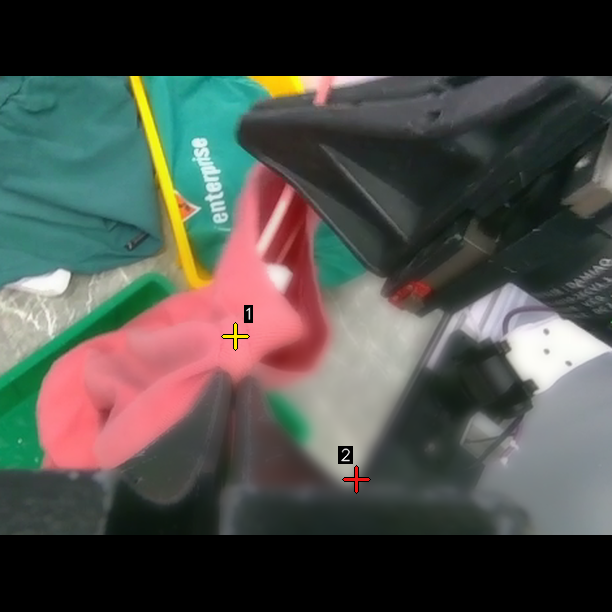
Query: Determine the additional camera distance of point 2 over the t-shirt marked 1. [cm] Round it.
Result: The additional distance from the camera to point 2, beyond the t-shirt marked 1, is 43 cm.
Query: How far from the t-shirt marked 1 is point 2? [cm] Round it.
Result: Measured point to point, point 2 and the t-shirt marked 1 are 47 cm apart.
